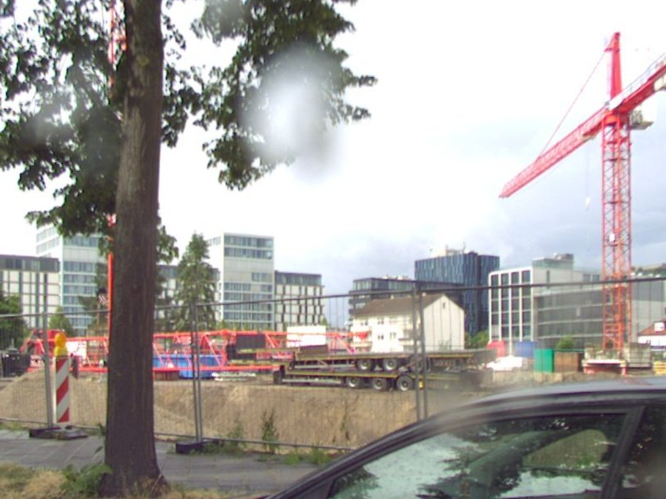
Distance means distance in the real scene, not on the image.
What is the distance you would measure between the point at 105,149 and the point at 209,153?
1.29 m

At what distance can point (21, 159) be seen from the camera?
8.83 metres

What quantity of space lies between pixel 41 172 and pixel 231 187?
206 centimetres

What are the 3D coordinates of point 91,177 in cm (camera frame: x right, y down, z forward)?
(-266, -78, 899)

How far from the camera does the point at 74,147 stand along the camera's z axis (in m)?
9.50

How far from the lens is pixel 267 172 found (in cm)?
947

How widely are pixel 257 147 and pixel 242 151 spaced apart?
22.7 inches

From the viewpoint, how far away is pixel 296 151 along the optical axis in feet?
31.0

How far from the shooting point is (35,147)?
28.9ft

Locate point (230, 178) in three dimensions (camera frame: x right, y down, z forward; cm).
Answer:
(-126, -81, 991)

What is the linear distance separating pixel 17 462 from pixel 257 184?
13.8ft

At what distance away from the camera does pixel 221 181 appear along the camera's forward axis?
9933 mm

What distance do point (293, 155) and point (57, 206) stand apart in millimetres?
2910

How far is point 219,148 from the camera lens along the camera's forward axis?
32.3 feet

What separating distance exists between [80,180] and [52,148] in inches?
23.2

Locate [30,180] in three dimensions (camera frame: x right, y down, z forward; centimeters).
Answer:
(-327, -73, 875)

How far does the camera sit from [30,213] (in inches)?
374

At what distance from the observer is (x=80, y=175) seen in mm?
9287
